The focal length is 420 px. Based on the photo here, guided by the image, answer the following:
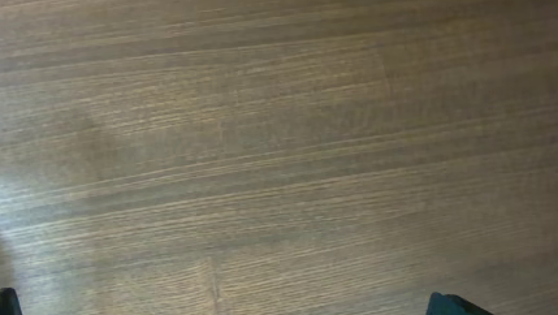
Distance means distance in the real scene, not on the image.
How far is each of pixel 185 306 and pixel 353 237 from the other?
0.13 meters

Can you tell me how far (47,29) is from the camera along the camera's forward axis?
1.129 feet

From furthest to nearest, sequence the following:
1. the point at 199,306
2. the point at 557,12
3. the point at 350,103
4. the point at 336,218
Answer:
the point at 557,12 → the point at 350,103 → the point at 336,218 → the point at 199,306

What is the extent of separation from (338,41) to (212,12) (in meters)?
0.11

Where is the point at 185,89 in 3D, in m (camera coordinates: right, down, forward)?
(-0.078, -0.056, 0.342)

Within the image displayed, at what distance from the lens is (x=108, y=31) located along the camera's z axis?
34.9 centimetres

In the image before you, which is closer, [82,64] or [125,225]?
[125,225]

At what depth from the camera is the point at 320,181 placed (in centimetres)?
33.2

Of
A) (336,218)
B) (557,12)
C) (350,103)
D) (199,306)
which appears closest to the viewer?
(199,306)

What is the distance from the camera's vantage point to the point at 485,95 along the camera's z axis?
36.6 centimetres

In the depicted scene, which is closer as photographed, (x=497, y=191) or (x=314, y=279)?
(x=314, y=279)

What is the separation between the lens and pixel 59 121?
324 mm

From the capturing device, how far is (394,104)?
0.35 m

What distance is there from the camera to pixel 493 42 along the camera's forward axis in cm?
38.0

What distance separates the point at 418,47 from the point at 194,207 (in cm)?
23.1

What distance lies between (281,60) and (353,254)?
0.17 m

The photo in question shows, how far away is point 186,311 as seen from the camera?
29.6 centimetres

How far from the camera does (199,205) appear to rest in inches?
12.50

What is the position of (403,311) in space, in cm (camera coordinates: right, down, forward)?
(8.8, 11.0, 31.2)

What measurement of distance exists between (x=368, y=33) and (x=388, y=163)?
0.380ft

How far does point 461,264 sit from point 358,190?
0.298 feet

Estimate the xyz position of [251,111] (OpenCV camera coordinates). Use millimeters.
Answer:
(-23, -37, 342)
